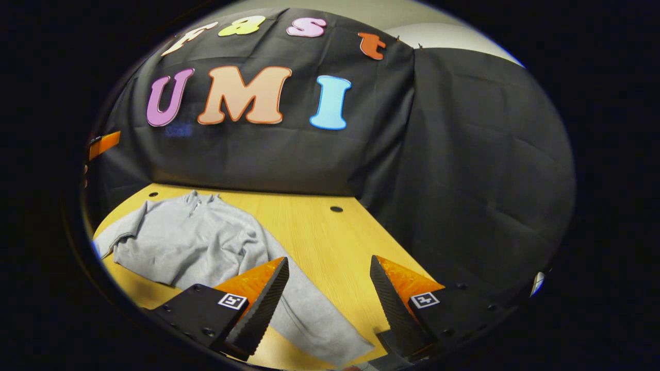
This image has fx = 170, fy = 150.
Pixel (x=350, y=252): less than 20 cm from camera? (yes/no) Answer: No.
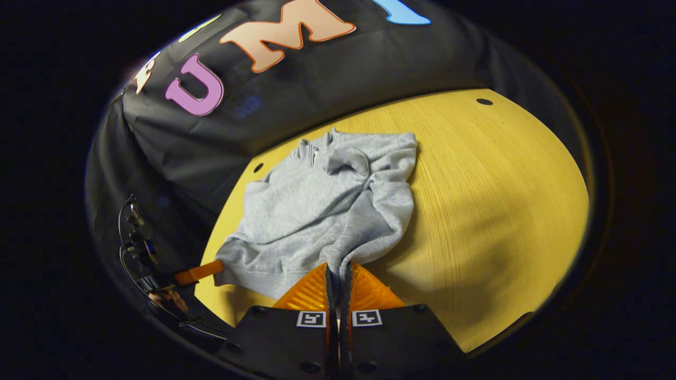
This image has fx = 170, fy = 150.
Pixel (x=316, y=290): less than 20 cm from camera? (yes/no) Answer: Yes.
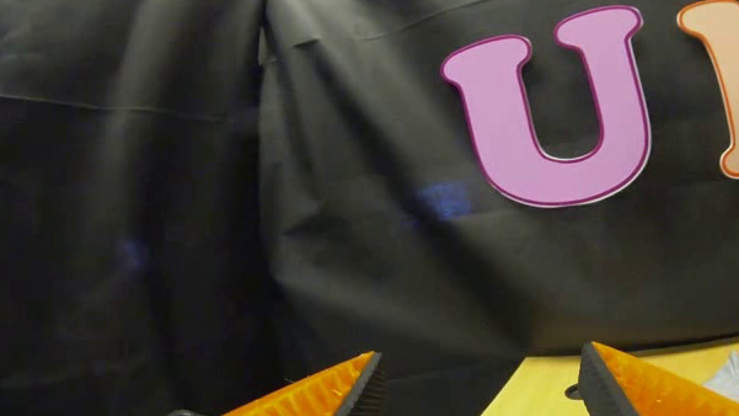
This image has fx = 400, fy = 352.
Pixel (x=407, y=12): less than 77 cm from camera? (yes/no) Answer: Yes.
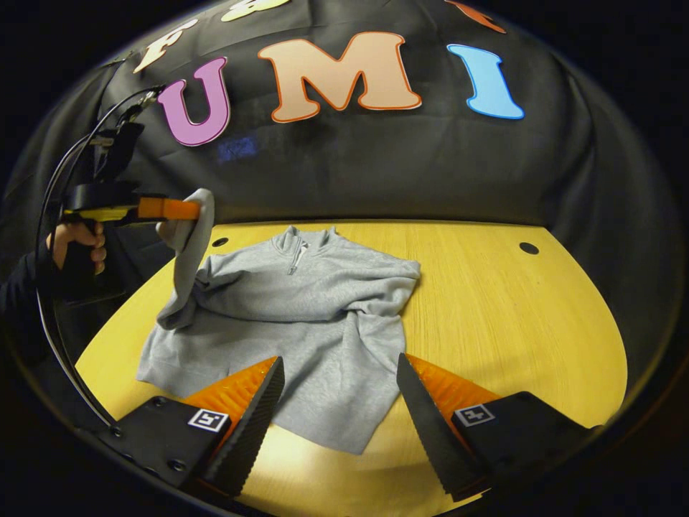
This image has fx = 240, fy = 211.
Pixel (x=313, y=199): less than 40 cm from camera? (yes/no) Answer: No.
